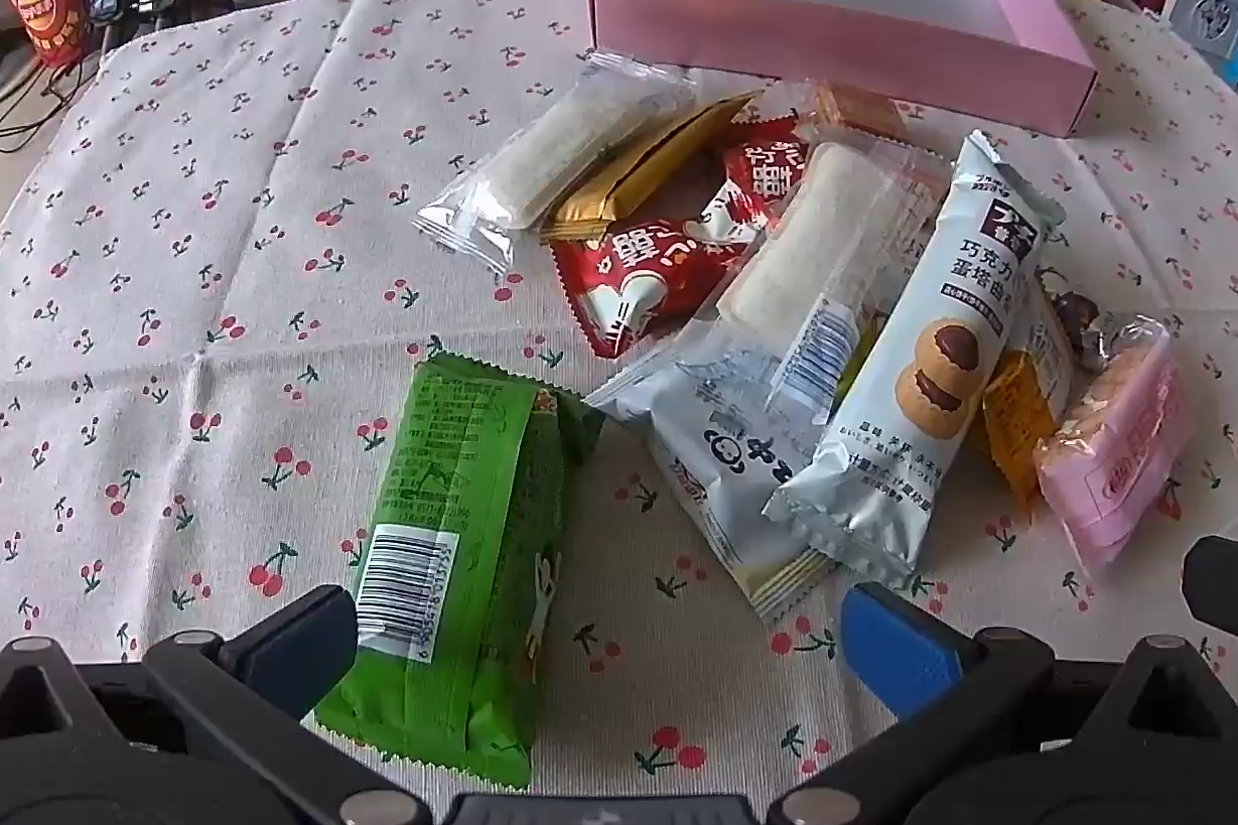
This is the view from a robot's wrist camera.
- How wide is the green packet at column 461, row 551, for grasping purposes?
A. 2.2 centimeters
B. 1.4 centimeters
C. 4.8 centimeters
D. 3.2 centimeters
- C
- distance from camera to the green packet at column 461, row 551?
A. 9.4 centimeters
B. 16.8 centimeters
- B
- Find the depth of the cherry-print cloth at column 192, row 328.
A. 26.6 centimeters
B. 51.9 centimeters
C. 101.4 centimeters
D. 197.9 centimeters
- A
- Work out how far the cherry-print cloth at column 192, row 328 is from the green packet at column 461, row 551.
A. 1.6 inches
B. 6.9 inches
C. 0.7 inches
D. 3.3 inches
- B
